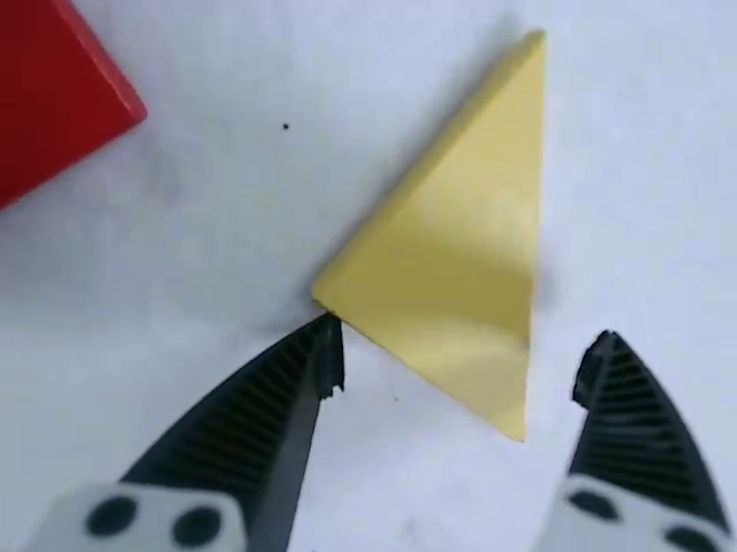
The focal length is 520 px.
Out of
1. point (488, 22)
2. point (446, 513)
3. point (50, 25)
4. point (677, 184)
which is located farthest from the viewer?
point (446, 513)

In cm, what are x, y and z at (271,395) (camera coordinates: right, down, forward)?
(-2.1, 2.3, 10.2)

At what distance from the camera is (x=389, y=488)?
15.9 centimetres

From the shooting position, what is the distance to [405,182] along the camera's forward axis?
12.5 cm

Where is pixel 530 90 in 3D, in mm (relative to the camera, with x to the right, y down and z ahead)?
(34, -42, 118)

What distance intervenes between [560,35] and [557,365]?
0.090 meters

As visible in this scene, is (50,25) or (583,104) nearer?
(50,25)

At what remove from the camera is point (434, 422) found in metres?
0.153

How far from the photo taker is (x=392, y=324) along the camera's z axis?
13.5 centimetres

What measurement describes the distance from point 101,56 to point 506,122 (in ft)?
0.281

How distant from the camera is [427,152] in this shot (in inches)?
4.87

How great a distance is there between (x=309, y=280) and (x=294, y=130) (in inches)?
1.42

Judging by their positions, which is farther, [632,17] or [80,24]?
[632,17]

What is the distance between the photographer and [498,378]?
0.147m

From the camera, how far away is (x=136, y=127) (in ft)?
0.364

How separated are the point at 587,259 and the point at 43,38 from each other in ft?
0.439

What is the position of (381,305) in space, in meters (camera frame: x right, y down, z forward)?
(0.001, 0.007, 0.132)

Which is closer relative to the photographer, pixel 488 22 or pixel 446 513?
pixel 488 22

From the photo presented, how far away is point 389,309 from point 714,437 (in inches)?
5.13

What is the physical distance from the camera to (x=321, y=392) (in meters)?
0.119

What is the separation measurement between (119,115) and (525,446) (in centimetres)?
14.3

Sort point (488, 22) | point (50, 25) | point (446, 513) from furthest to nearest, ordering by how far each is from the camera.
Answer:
point (446, 513), point (488, 22), point (50, 25)

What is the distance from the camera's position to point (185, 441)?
90mm
